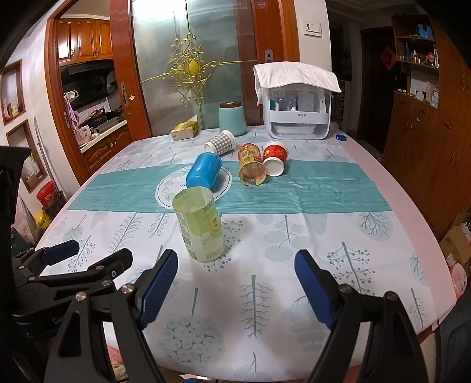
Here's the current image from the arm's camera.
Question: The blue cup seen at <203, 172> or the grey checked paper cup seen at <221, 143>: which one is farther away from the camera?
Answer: grey checked paper cup

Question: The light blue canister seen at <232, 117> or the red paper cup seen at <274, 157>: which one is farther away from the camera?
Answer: light blue canister

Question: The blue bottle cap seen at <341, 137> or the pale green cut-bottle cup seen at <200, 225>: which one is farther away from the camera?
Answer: blue bottle cap

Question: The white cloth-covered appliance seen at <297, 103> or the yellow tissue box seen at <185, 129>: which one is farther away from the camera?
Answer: yellow tissue box

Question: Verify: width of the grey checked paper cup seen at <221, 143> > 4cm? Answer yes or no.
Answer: Yes.

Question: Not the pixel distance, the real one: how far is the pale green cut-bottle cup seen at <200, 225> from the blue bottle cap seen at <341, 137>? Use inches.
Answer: 28

